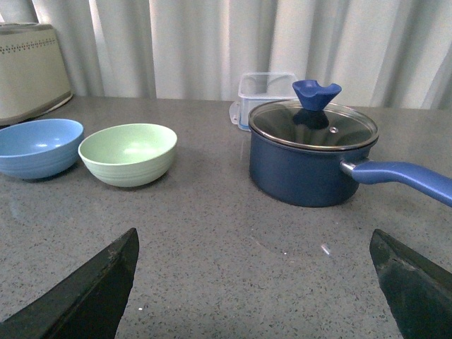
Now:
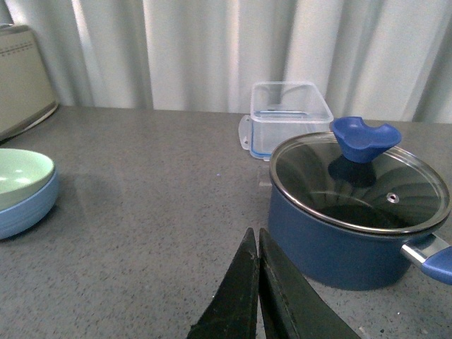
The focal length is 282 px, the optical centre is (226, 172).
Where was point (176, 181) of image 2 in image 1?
[177, 145]
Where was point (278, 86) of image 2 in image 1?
[264, 77]
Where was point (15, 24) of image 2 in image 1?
[39, 23]
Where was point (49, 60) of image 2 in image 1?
[66, 55]
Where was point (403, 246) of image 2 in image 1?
[341, 162]
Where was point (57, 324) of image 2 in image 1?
[89, 224]
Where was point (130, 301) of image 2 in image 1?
[142, 213]
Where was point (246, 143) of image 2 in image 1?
[235, 119]
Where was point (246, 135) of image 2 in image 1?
[235, 114]
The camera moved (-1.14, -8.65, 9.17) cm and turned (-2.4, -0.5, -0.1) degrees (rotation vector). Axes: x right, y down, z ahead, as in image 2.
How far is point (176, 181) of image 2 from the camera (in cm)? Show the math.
Match in image 1: (177, 145)
Lens distortion: small
Corrected for the turn = (177, 145) rotated by (2.4, 0.5, 0.1) degrees = (179, 133)
Disparity in y = 133 - 181 = -48 px
Pixels from centre = 133 - 172 = -39 px
Depth = (focal length · move down - pixels from centre · move ahead) / disparity = (282 · (-8.65) - (-39) · 9.17) / (-48) = (-2439.3 - (-357.63)) / (-48) = -2081.67 / (-48) = 43.4 cm
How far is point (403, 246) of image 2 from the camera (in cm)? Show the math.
Match in image 1: (341, 162)
Lens distortion: small
Corrected for the turn = (341, 162) rotated by (2.4, 0.5, 0.1) degrees = (344, 150)
Disparity in y = 150 - 246 = -96 px
Pixels from centre = 150 - 172 = -22 px
Depth = (focal length · move down - pixels from centre · move ahead) / disparity = (282 · (-8.65) - (-22) · 9.17) / (-96) = (-2439.3 - (-201.74)) / (-96) = -2237.56 / (-96) = 23.3 cm
